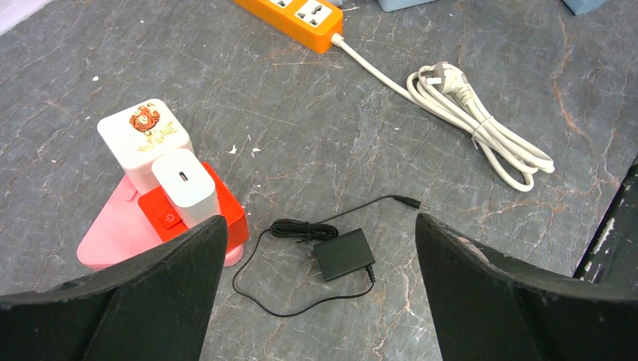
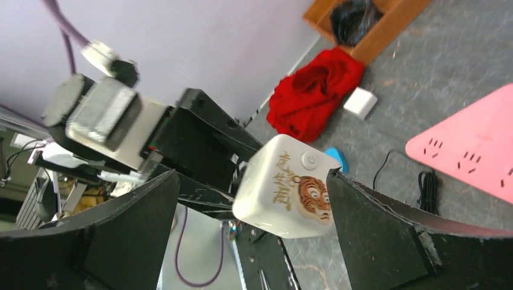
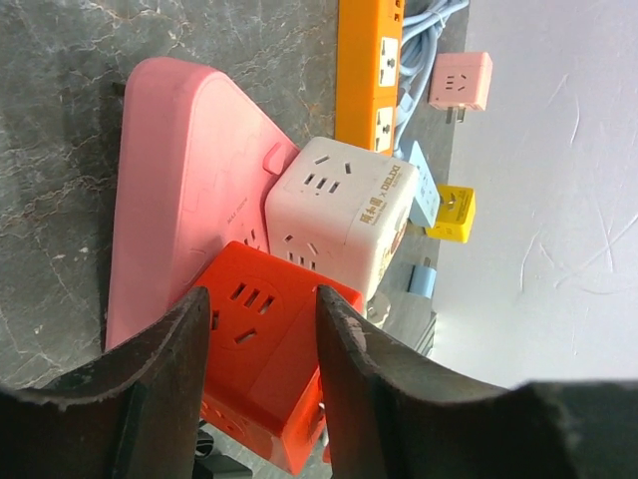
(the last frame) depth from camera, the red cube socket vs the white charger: closer
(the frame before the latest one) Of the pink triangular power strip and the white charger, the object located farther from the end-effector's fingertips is the white charger.
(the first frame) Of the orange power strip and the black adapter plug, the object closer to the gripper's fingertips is the black adapter plug.
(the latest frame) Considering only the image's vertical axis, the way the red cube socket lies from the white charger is down.
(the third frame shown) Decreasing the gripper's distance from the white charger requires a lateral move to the right.
